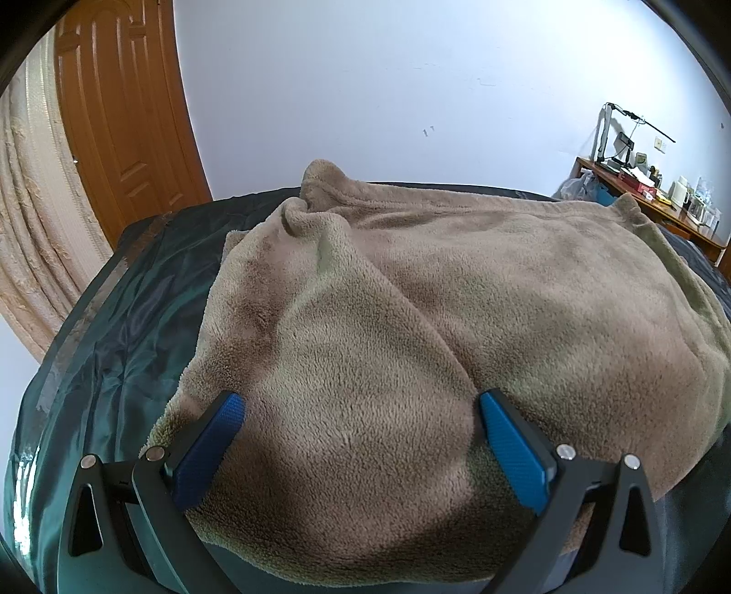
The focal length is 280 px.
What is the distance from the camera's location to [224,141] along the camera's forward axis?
1219 mm

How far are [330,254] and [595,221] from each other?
0.239 m

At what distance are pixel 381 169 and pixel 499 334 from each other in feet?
4.504

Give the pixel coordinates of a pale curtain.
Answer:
(32, 206)

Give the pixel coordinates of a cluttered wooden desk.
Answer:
[654,192]

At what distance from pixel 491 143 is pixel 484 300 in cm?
139.1

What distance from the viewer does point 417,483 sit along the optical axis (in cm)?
8.2

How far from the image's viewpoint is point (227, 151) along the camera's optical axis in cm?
126.1

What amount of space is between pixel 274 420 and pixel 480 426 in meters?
0.080

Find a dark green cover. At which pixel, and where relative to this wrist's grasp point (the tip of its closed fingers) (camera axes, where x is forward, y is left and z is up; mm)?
[128,320], offset (60, 213, 24)

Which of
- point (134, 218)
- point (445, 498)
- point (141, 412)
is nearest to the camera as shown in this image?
point (445, 498)

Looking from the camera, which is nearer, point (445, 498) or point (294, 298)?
point (445, 498)

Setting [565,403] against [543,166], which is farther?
[543,166]

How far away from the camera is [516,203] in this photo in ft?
0.711

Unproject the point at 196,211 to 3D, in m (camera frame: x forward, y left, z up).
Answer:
(0.322, 0.229, 0.132)

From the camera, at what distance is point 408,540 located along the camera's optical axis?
0.238 ft

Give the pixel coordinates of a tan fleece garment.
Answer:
[411, 297]

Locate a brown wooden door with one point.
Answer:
(124, 114)

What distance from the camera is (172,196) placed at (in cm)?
106.8

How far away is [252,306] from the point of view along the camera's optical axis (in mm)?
135

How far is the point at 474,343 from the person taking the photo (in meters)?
0.114

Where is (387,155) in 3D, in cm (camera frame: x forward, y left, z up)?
(123.4, -11.1, 74.5)
